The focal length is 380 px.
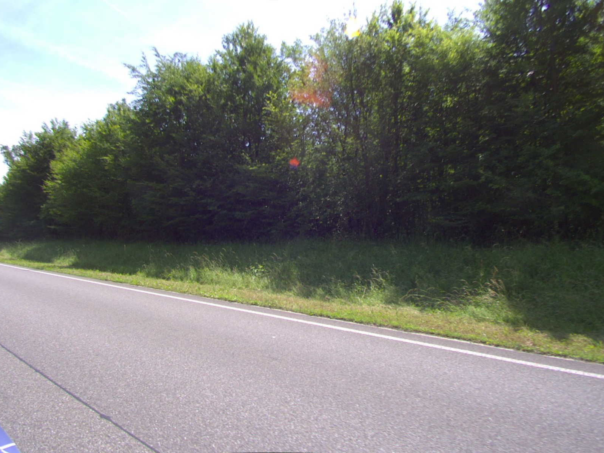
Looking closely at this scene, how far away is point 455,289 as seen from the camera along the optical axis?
9.05m

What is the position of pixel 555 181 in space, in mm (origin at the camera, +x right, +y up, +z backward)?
(7031, 1210, -11006)

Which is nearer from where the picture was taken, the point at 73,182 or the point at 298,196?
the point at 298,196

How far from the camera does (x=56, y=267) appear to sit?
1667 cm

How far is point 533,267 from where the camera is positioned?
8919mm

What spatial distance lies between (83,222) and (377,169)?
83.7ft

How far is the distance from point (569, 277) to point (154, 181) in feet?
65.0

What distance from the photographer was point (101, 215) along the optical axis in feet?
87.5

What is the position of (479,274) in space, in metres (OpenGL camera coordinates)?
(4.24, -1.13, -9.38)

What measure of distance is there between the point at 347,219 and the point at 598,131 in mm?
9047

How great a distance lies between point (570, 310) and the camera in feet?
23.7

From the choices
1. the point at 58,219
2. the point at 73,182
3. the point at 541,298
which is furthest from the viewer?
the point at 58,219

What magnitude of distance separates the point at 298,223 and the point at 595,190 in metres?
9.89

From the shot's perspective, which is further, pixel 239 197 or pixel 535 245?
pixel 239 197

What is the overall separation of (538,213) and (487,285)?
354cm

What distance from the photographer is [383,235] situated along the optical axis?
14.5 m

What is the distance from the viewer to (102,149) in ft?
88.0

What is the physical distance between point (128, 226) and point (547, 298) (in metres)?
25.7

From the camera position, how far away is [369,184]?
13028 millimetres

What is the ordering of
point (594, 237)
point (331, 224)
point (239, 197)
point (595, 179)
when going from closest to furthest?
point (595, 179)
point (594, 237)
point (331, 224)
point (239, 197)

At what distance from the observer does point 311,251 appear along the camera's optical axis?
13216 millimetres

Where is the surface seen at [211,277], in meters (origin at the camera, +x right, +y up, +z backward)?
(-2.99, -1.63, -12.17)
